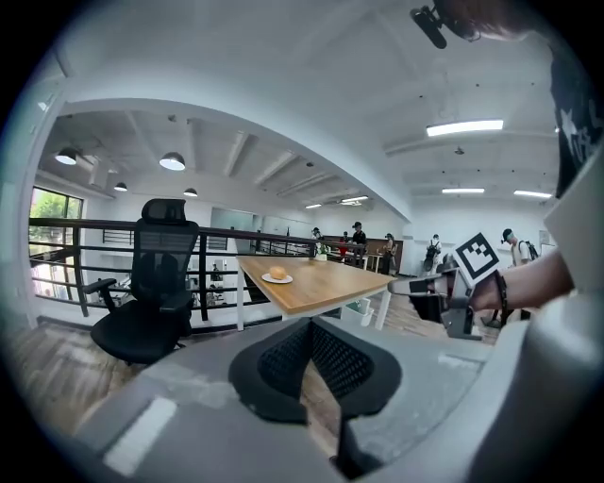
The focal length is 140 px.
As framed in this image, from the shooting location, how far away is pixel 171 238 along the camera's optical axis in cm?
71.4

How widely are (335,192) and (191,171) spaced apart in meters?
6.055

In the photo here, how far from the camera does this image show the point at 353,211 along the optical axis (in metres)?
5.871

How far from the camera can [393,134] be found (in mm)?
2291

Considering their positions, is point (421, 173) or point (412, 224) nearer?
point (421, 173)

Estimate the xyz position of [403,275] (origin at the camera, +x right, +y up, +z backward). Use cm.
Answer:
(362.7, -120.8, -450.9)

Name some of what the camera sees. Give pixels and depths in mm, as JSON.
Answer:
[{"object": "food", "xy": [278, 272], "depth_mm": 660}]

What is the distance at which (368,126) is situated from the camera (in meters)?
2.347

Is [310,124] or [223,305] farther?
[310,124]

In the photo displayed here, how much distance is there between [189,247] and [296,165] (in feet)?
14.412

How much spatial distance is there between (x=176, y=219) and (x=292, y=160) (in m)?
4.073

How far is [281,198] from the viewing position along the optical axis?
21.840ft

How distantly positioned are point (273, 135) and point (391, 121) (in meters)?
2.373

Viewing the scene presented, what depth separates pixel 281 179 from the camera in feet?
18.018

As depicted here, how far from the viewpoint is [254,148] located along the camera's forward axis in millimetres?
3730

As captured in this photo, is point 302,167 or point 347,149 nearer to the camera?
point 347,149

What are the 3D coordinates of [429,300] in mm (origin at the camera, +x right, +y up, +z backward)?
(190, -87, -165)

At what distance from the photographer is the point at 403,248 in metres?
4.629
